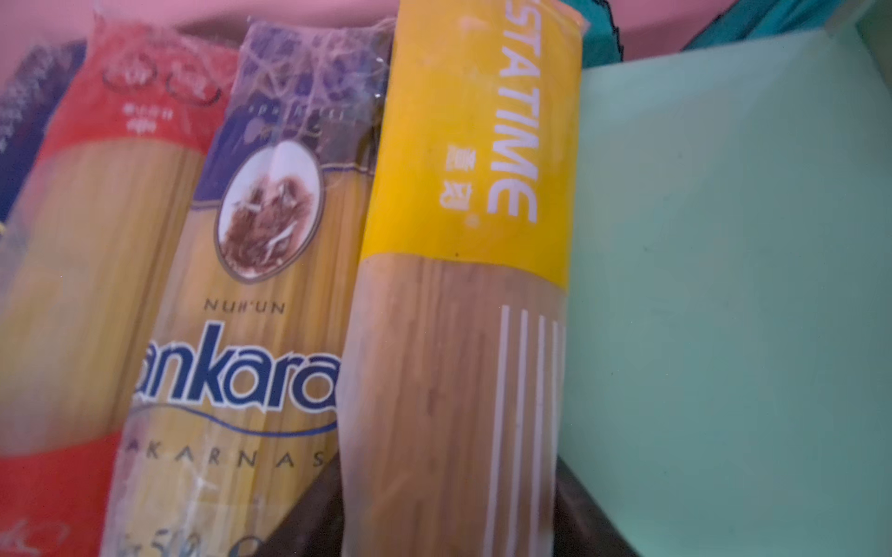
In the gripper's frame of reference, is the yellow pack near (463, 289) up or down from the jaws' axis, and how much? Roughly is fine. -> 2 inches up
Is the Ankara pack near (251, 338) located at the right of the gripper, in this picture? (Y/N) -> N
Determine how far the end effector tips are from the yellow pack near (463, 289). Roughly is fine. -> Approx. 2 inches
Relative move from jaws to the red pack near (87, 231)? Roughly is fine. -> 5 inches left; 2 inches up; 2 inches forward
